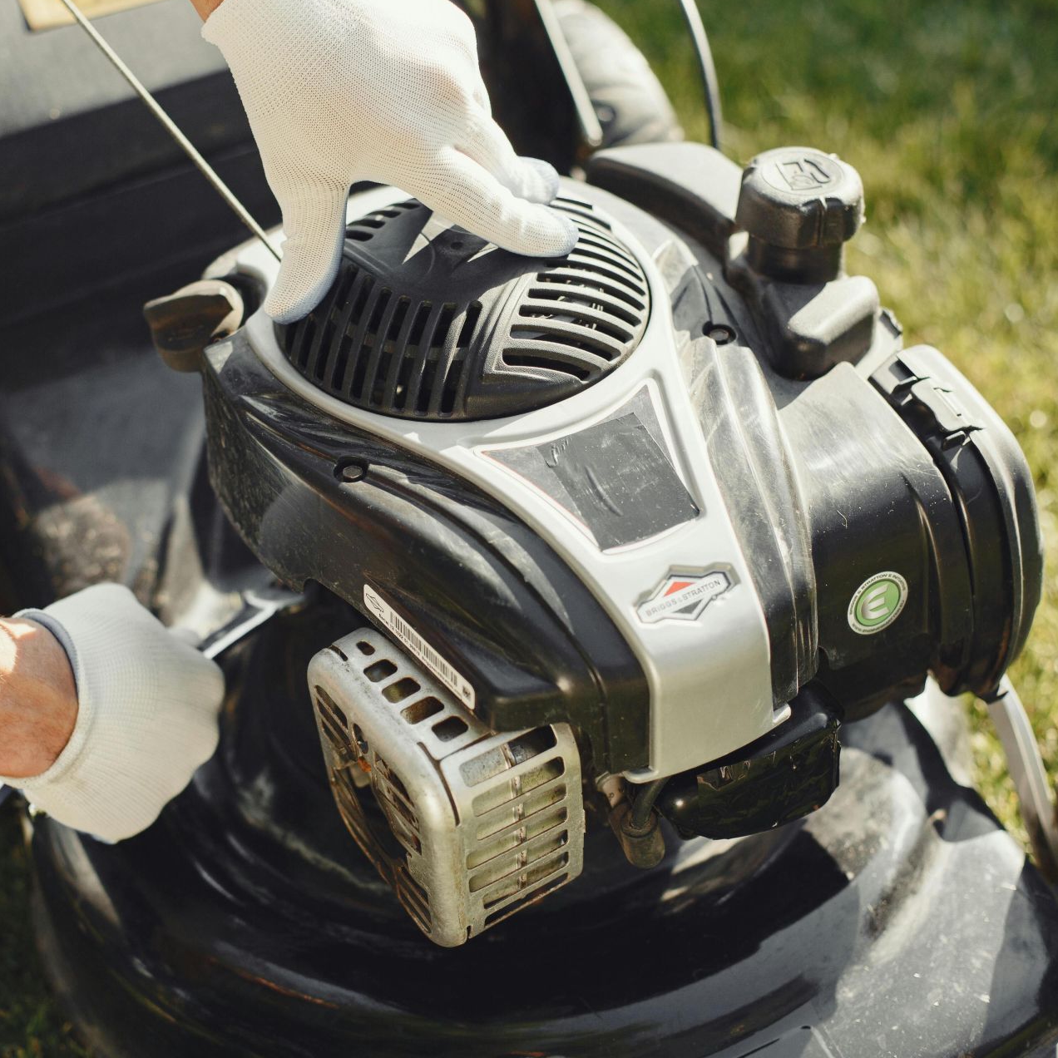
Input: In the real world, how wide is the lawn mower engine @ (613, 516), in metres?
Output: 0.288 metres
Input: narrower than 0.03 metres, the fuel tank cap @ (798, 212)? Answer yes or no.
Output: no
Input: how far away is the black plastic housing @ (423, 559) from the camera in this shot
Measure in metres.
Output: 0.805 metres
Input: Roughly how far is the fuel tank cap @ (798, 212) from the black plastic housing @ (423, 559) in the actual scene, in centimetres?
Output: 21.7 centimetres
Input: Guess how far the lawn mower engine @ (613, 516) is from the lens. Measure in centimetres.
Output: 79.8 centimetres
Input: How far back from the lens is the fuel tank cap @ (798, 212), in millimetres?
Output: 876 millimetres
